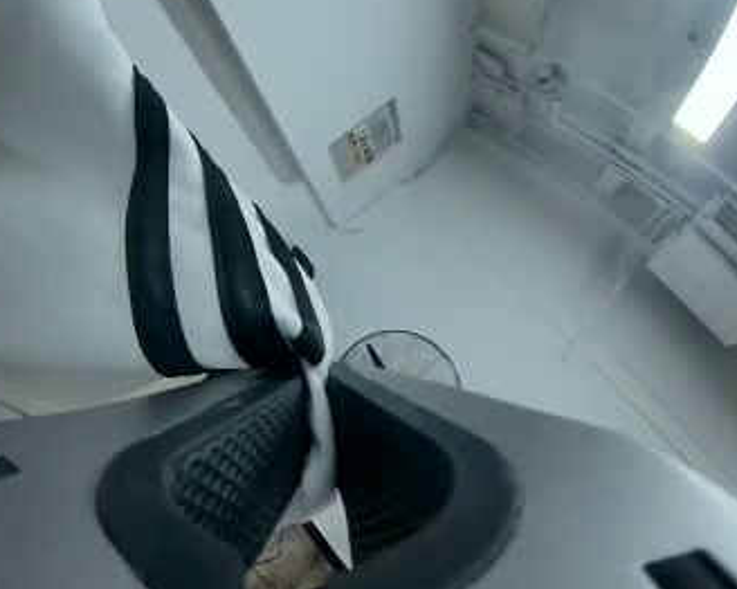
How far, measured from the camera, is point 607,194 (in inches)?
95.36

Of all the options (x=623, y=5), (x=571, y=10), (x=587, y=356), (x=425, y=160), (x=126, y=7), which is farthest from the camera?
(x=425, y=160)

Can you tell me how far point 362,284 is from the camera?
2676 mm

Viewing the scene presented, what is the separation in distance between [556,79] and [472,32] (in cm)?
75.8

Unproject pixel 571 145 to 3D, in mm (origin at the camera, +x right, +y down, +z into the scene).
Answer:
(1641, -1076, 2330)

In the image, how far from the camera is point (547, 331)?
7.896ft

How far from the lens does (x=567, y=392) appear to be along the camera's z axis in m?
2.299

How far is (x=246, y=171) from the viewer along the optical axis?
1.795m

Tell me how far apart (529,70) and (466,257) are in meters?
1.437

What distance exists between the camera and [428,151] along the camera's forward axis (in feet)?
9.054

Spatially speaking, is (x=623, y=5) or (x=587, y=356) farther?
(x=587, y=356)

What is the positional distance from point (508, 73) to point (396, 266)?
1.690 metres

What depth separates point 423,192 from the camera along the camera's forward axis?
2.783 meters

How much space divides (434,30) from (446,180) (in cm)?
129.6

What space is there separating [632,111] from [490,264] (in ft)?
4.648

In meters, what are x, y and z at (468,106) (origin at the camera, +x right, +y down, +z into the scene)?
(0.924, -1.589, 2.639)

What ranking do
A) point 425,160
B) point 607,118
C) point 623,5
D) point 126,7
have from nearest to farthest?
1. point 126,7
2. point 623,5
3. point 607,118
4. point 425,160

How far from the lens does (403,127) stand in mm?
2239

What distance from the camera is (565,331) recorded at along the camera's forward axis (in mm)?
2387

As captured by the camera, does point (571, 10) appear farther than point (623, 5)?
Yes

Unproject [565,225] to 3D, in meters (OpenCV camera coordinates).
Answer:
(1.572, -0.470, 2.526)

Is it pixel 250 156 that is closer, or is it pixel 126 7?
pixel 126 7

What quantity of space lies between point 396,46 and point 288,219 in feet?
4.597
